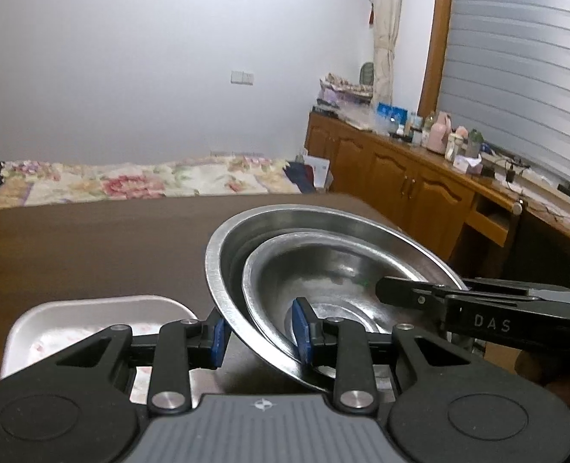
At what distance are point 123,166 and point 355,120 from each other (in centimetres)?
143.6

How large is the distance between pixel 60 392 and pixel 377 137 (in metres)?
1.891

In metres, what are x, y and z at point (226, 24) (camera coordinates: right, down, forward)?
(-0.375, -1.400, 1.805)

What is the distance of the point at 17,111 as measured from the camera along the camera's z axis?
1.432 m

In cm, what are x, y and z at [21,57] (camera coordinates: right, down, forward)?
(-165.6, -112.7, 127.4)

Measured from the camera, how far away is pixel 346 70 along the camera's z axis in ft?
7.622

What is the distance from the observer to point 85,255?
0.313 m

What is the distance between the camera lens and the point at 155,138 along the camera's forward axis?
2.000 m

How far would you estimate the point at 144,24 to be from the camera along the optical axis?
1.576m

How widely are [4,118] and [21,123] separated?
15.4 centimetres

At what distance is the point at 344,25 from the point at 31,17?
2.279 meters

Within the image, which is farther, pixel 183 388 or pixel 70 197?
pixel 70 197

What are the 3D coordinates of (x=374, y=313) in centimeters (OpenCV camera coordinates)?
(6.4, 5.8, 21.6)

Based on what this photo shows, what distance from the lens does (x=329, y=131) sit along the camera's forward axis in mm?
2174

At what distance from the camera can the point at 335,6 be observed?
79.19 inches

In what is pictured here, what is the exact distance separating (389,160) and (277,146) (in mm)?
1017

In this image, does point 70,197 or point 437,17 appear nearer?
point 70,197

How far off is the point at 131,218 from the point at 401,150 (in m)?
1.508

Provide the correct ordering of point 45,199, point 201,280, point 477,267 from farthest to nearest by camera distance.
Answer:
point 477,267
point 45,199
point 201,280

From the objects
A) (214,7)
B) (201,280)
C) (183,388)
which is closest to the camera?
(183,388)

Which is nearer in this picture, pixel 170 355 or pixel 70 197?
pixel 170 355

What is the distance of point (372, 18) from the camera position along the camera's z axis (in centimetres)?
210.4

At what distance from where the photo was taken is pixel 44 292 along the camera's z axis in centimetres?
24.5
